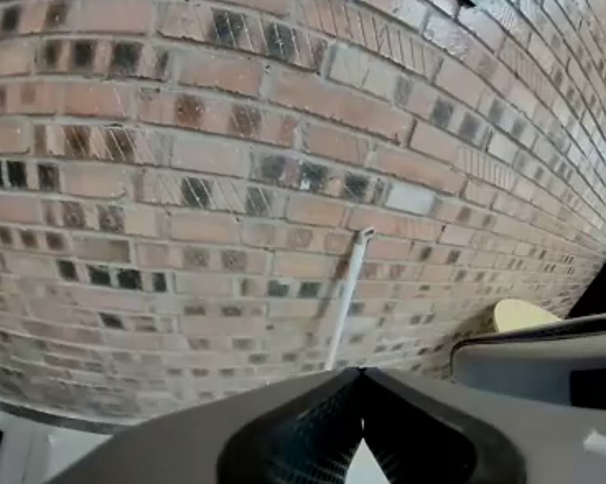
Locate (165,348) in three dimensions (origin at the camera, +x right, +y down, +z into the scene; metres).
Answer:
(-0.327, 0.238, 0.539)

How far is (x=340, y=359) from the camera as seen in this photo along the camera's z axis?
696 millimetres

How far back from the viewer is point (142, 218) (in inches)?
15.51

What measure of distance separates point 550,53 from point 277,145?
0.668 metres

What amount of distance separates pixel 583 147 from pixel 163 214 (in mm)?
1166

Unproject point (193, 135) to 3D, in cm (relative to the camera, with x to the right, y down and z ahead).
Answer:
(-16.3, -15.3, 35.0)

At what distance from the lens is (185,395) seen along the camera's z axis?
2.089 feet

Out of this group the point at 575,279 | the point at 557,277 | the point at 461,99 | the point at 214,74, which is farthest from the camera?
the point at 575,279

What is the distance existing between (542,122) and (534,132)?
0.138ft

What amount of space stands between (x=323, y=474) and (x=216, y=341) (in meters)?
0.545

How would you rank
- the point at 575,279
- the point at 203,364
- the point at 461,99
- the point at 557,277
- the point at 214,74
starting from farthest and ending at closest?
1. the point at 575,279
2. the point at 557,277
3. the point at 203,364
4. the point at 461,99
5. the point at 214,74

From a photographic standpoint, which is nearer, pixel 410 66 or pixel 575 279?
pixel 410 66

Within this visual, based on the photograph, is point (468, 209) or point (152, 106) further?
point (468, 209)

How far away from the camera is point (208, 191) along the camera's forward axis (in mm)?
395

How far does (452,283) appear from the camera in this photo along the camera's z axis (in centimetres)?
63.5

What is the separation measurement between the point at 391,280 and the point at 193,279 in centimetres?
43.3

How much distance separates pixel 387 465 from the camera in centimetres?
7.7

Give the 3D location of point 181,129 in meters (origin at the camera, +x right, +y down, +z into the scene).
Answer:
(-0.178, -0.160, 0.342)

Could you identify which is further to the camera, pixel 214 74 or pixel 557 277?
pixel 557 277

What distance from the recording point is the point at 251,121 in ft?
1.157

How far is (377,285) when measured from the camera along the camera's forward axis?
0.570 m

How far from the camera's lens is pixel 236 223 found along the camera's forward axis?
0.430m

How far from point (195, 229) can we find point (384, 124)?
1.189ft
